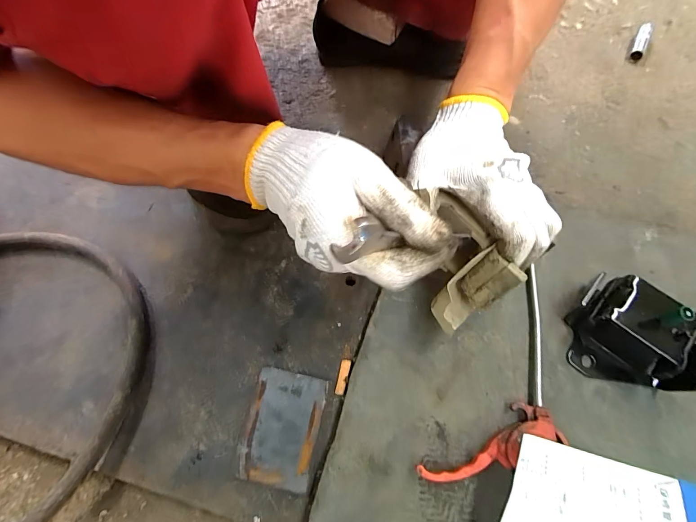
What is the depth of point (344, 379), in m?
0.343
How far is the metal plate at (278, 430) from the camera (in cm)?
32.6
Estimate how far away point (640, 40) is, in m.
0.553
